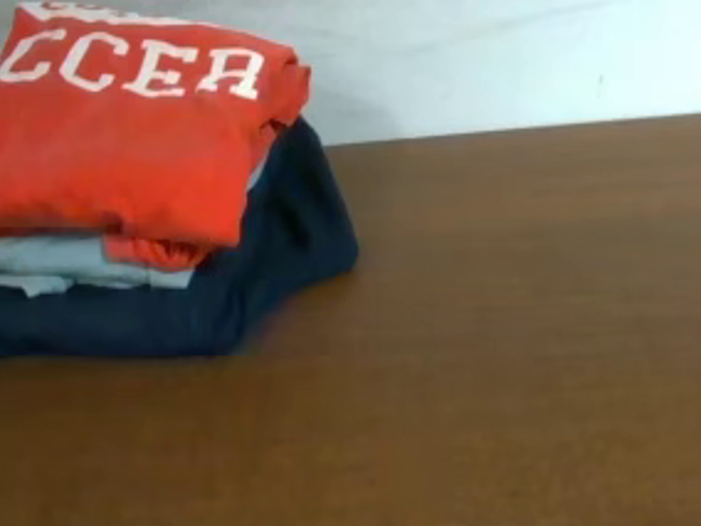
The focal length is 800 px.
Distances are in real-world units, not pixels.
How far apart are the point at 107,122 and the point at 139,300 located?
0.094m

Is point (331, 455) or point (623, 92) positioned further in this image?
point (623, 92)

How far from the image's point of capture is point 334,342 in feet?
1.353

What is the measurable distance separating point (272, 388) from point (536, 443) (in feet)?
0.418

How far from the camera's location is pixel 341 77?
0.605 meters

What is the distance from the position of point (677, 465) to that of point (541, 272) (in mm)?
151

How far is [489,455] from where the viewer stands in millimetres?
332

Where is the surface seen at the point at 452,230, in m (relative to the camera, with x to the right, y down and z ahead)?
(0.064, -0.020, 0.496)

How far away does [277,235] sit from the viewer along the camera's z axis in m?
0.470

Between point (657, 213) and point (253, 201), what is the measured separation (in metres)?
0.245

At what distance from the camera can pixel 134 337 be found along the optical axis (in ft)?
1.330

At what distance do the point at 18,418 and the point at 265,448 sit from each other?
12.8 centimetres

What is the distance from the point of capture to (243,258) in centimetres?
43.1

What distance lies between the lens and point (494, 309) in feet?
1.375

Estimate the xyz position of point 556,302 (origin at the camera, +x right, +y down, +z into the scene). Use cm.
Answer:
(10.9, 2.1, 41.9)

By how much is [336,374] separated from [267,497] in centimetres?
8.0

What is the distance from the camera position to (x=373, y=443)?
34.8cm

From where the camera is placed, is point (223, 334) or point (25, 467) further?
point (223, 334)

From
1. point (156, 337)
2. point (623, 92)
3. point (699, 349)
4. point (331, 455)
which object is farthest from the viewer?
point (623, 92)

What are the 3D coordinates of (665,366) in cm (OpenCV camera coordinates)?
(14.5, 4.8, 36.5)

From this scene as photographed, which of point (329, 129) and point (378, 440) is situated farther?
point (329, 129)

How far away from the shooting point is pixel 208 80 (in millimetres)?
445

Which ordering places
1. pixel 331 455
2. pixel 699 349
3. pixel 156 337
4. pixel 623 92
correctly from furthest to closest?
pixel 623 92 → pixel 156 337 → pixel 699 349 → pixel 331 455
